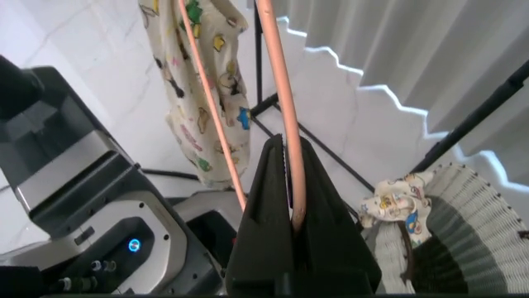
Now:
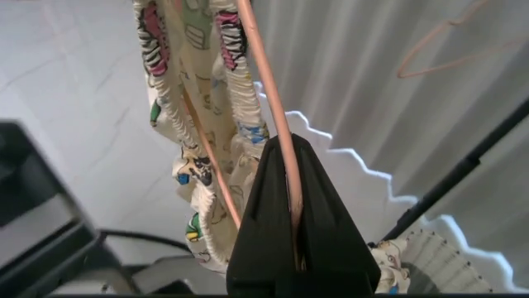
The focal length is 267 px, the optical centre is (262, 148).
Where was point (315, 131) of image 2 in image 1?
[345, 67]
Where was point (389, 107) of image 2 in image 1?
[429, 34]
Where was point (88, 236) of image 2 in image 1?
[125, 164]
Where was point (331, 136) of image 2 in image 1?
[362, 73]
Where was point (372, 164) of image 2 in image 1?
[406, 100]
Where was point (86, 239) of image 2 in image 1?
[124, 166]
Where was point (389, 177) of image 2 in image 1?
[425, 113]
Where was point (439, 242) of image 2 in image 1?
[469, 174]
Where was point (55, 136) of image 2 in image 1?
[93, 86]
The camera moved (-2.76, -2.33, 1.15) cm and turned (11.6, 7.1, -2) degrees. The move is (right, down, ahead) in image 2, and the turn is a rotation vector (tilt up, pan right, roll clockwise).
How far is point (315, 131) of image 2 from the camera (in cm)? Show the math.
Match in image 1: (345, 67)
Lens distortion: small
Without the rotation = (345, 67) rotated by (-11.6, -7.1, 2) degrees = (309, 127)
Shift in x = 309 - 315 = -6 px, too small to triangulate
Estimated depth ≈ 161.5 cm
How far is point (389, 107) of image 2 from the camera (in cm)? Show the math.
Match in image 1: (429, 34)
Lens distortion: small
Without the rotation = (429, 34) rotated by (-11.6, -7.1, 2) degrees = (381, 103)
Shift in x = 381 - 389 = -8 px, too small to triangulate
Estimated depth ≈ 123.2 cm
